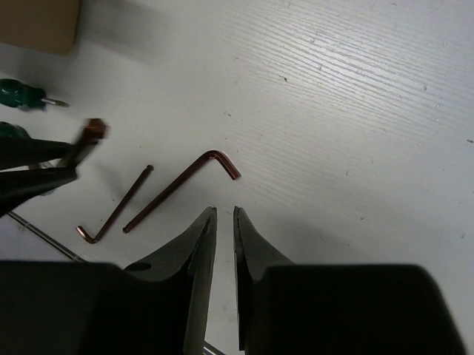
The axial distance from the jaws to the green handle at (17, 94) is 21.2 cm.
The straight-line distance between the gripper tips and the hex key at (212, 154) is 14.5 cm.
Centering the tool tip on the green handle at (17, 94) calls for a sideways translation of 25.6 cm left.
